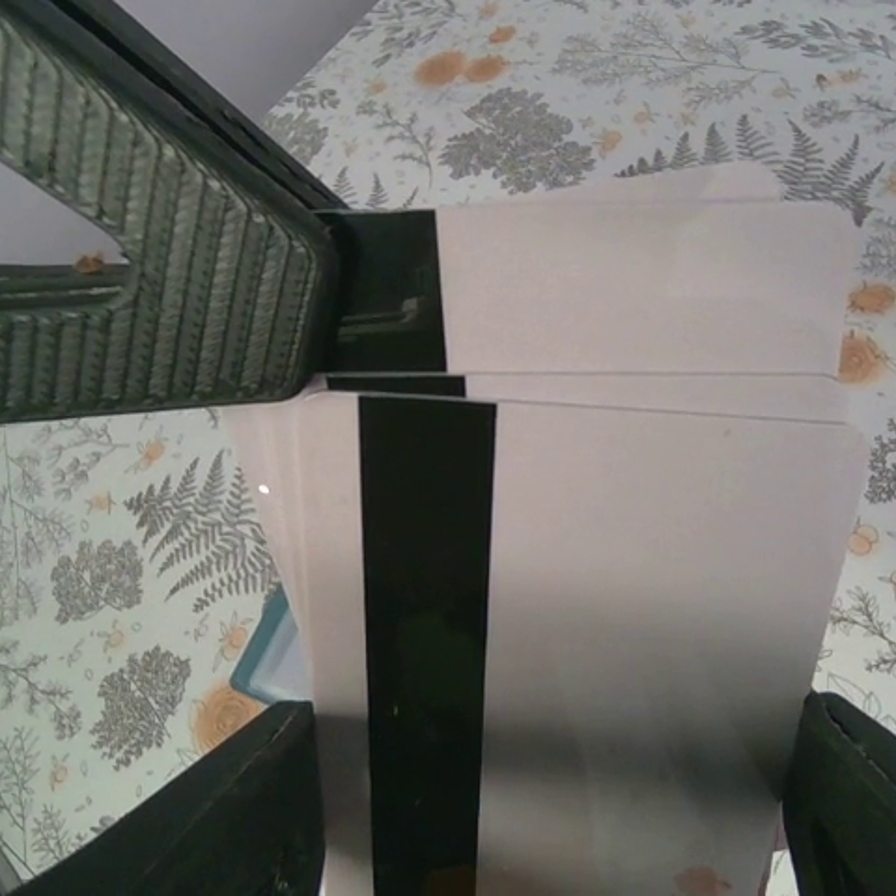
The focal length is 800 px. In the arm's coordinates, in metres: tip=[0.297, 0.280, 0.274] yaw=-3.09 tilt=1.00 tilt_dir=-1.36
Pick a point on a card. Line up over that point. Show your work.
Card: at (575, 559)
Spot straight below the gripper: (564, 740)
Offset right in the picture ≈ 0.008 m
Offset up in the picture ≈ 0.013 m
Picture right, in the arm's axes = (cos(yaw), sin(yaw)) = (cos(-3.09), sin(-3.09)) = (-0.999, -0.052)
Picture up, in the arm's axes = (-sin(yaw), cos(yaw)) = (0.052, -0.999)
Move = offset right · picture right + offset up · picture up = 0.008 · (-0.999, -0.052) + 0.013 · (0.052, -0.999) = (-0.007, -0.013) m
Goal = tip + move = (0.297, 0.280) + (-0.007, -0.013) = (0.290, 0.267) m
Length of the move = √((-0.007)² + (-0.013)²) = 0.015 m
Lined up already (within 0.02 m)? 0.015 < 0.02, so yes
